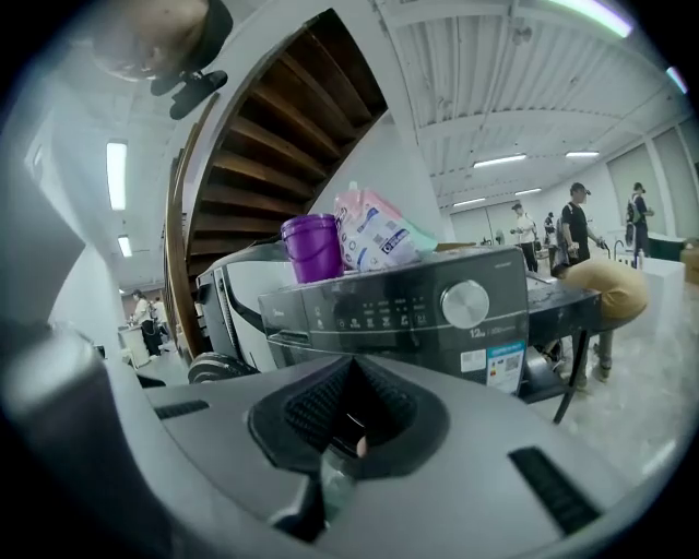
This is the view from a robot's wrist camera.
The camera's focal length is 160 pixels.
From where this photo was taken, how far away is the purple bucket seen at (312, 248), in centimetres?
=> 39.5
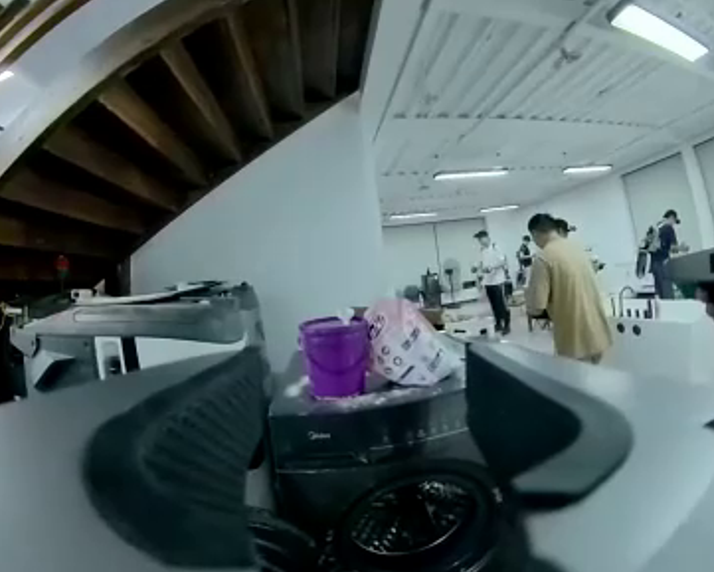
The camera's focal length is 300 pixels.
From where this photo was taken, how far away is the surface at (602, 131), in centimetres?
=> 311.9
